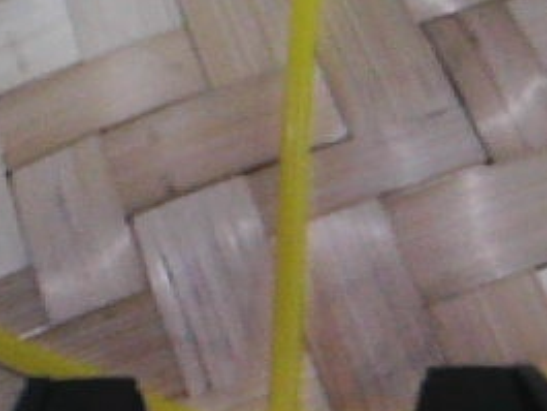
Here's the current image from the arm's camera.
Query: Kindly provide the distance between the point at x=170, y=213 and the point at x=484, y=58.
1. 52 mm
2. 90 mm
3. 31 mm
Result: 1
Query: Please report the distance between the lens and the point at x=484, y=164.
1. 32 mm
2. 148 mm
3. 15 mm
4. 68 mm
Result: 2
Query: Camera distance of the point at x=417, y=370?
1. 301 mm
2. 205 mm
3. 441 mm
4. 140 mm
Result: 4
